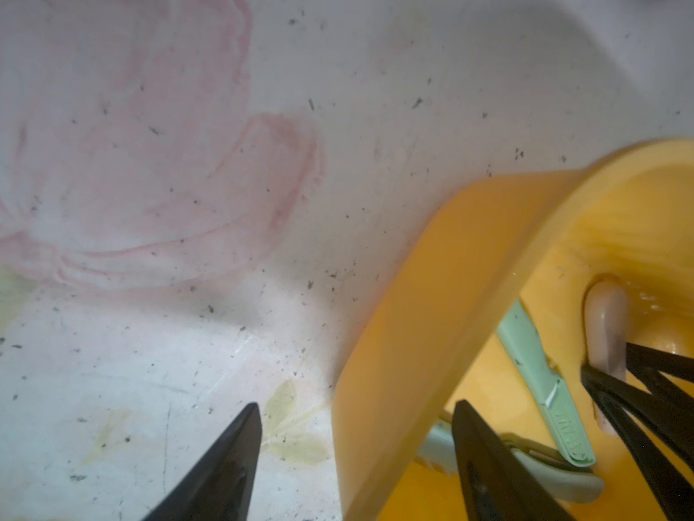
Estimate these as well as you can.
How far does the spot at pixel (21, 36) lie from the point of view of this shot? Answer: 83 mm or so.
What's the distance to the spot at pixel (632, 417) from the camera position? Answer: 155 mm from the camera.
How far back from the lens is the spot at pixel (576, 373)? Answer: The camera is 172 mm from the spot at pixel (576, 373).
